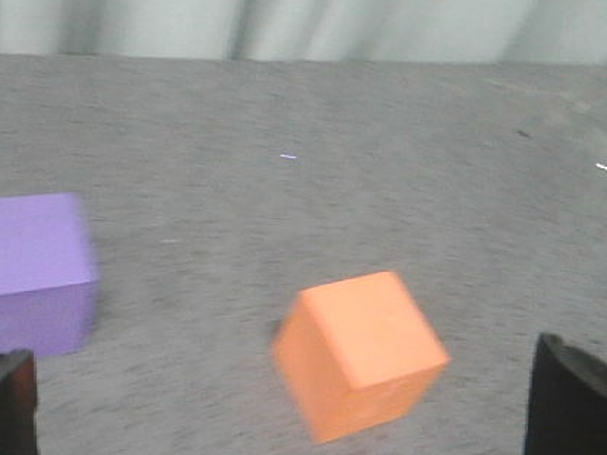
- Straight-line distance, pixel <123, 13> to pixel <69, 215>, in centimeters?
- The distance is about 25.4 centimeters.
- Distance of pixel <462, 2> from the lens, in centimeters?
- Roughly 69.0 centimeters from the viewpoint.
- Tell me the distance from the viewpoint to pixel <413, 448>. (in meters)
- I'd estimate 0.397 meters.
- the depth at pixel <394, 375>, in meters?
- Approximately 0.353 meters.
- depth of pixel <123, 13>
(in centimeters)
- Roughly 55.8 centimeters.
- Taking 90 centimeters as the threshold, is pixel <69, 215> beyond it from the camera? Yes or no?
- No
